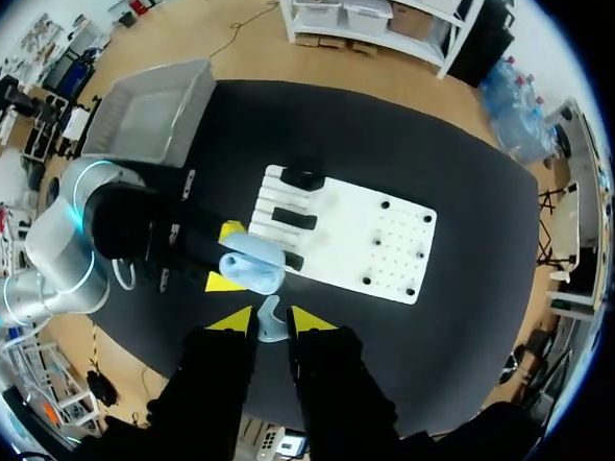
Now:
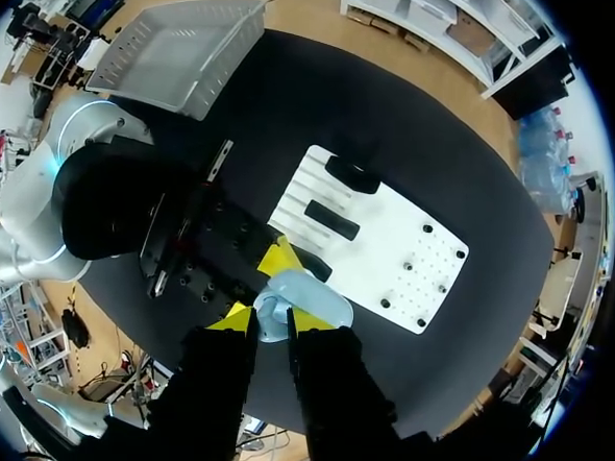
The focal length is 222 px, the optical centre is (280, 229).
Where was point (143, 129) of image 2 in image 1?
[137, 178]
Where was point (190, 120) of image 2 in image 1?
[172, 169]
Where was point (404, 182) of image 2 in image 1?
[355, 172]
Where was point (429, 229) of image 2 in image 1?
[387, 205]
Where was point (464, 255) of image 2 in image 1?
[431, 218]
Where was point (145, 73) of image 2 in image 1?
[128, 136]
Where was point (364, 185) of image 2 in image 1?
[314, 184]
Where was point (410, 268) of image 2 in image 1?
[379, 243]
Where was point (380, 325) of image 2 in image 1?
[368, 302]
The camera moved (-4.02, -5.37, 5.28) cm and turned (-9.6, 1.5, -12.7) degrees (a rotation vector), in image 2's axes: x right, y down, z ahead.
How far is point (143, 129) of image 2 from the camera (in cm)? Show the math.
In image 1: (137, 178)
Lens distortion: too large to triangulate
Estimated depth: about 16.3 cm
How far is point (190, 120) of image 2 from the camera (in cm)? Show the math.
In image 1: (172, 169)
Lens distortion: too large to triangulate
Estimated depth: about 30.2 cm
